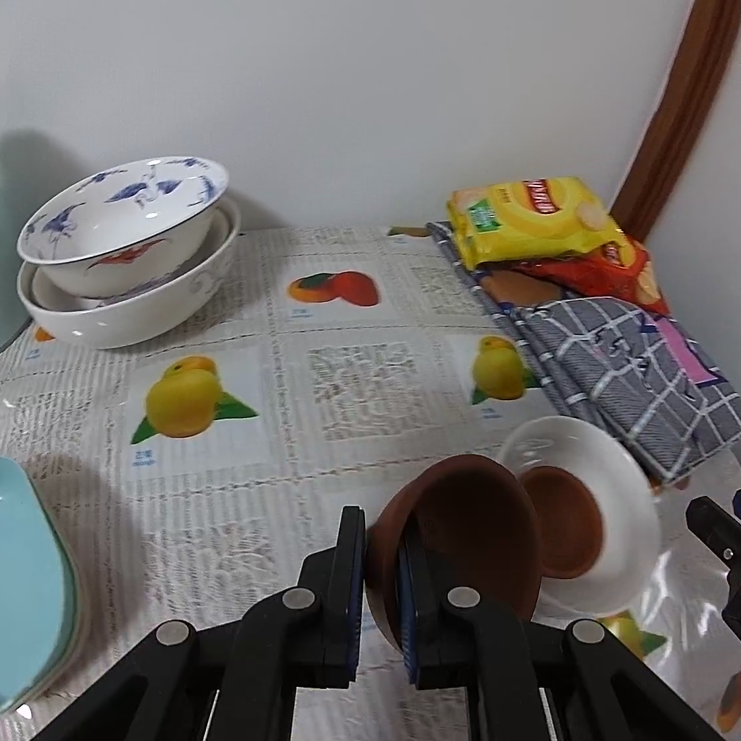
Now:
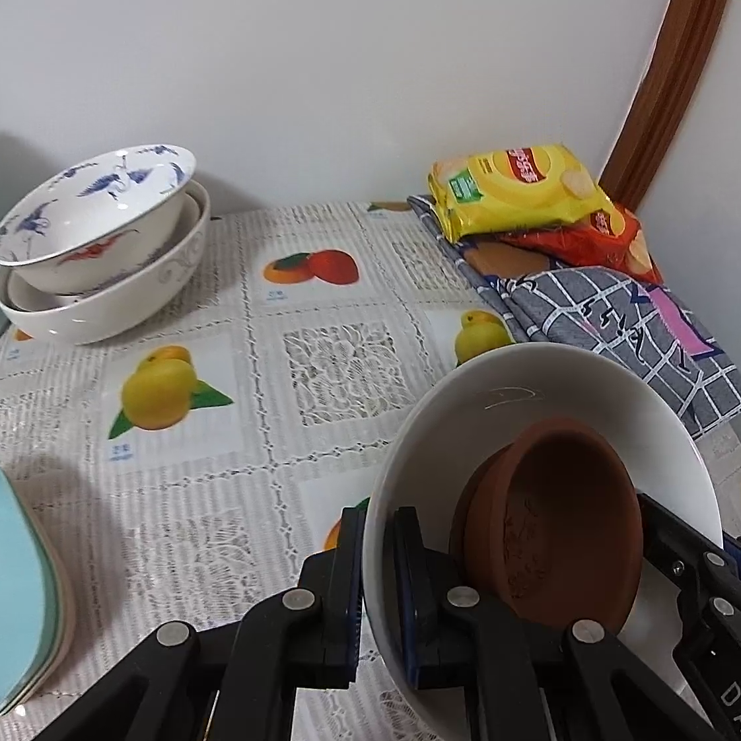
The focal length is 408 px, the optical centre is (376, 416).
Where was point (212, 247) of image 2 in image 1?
[237, 262]
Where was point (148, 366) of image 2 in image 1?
[173, 374]
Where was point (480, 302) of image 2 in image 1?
[496, 328]
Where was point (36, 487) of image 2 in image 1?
[53, 487]
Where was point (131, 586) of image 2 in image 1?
[150, 590]
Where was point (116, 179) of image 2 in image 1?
[144, 188]
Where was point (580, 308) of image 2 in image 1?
[591, 336]
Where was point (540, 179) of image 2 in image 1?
[555, 210]
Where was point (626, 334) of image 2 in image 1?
[634, 362]
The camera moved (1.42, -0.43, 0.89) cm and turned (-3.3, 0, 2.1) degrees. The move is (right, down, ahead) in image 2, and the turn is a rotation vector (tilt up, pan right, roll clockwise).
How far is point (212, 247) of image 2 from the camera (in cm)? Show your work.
Same point in image 1: (237, 262)
Lens distortion: too large to triangulate
Depth by eye: about 34.2 cm
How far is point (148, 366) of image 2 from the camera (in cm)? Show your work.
Same point in image 1: (173, 374)
Lens distortion: too large to triangulate
Depth by eye: about 25.0 cm
